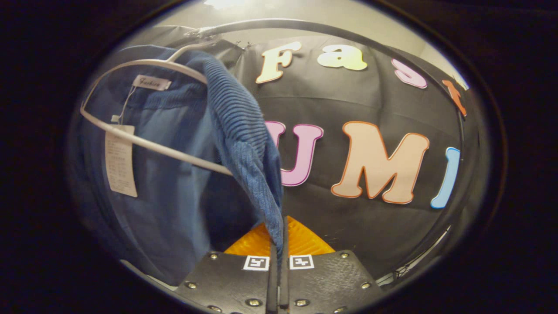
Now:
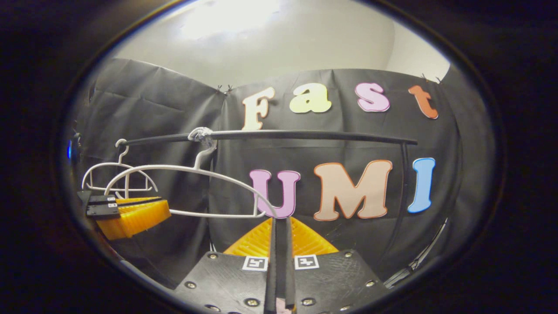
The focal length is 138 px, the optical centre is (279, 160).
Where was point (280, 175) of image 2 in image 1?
[297, 129]
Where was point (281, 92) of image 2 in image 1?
[308, 48]
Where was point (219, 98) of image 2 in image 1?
[235, 52]
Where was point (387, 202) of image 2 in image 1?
[416, 187]
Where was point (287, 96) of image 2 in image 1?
[315, 52]
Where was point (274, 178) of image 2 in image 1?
[289, 132]
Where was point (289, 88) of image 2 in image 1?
[317, 46]
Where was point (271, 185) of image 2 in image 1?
[284, 141]
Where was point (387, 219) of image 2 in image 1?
[410, 209]
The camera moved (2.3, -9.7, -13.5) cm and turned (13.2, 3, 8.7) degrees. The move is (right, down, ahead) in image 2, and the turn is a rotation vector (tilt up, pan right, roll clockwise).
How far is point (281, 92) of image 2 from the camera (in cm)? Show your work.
Match in image 1: (308, 48)
Lens distortion: too large to triangulate
Estimated depth ≈ 82.9 cm
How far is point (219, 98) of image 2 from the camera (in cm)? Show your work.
Match in image 1: (235, 52)
Lens distortion: too large to triangulate
Estimated depth ≈ 106.5 cm
